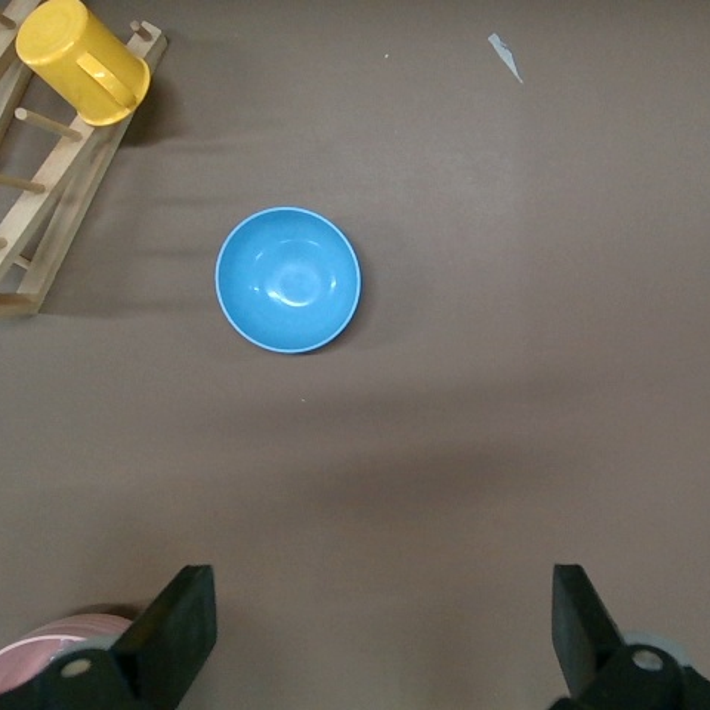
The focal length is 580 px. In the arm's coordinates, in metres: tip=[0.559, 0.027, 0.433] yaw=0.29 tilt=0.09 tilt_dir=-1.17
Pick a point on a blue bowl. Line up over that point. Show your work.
Blue bowl: at (286, 281)
Where the gripper would land: (407, 347)
Gap right in the picture: about -0.119 m
Gap up in the picture: about 0.070 m
Picture right, in the arm's axes = (cos(yaw), sin(yaw)) = (cos(0.29), sin(0.29)) = (0.958, 0.286)
Picture up, in the arm's axes = (-sin(yaw), cos(yaw)) = (-0.286, 0.958)
Move = gap right * picture right + gap up * picture up = -0.119 * (0.958, 0.286) + 0.070 * (-0.286, 0.958) = (-0.134, 0.033) m
New position = tip + move = (0.559, 0.027) + (-0.134, 0.033) = (0.425, 0.060) m
Length of the move = sqrt((-0.134)^2 + 0.033^2) = 0.138 m
Lined up before the move (within 0.02 m)? 0.138 >= 0.02, so no
